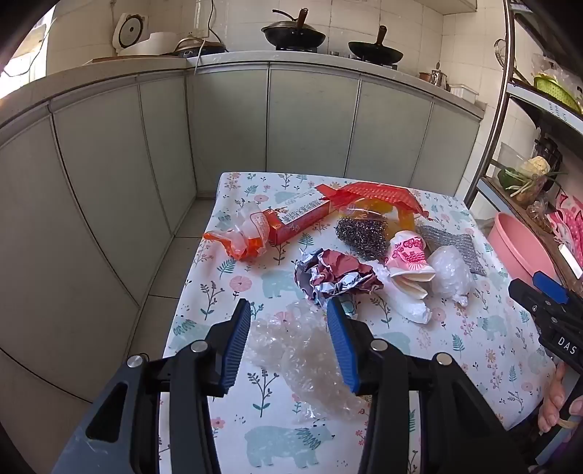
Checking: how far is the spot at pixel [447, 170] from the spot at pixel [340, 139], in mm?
683 millimetres
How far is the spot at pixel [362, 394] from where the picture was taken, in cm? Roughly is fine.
6 centimetres
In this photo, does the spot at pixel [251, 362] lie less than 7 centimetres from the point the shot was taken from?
No
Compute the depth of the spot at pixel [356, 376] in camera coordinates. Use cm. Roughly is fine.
7 centimetres
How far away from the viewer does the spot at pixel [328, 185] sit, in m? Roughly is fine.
0.38 metres
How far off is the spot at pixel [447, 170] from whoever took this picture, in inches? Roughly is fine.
40 inches
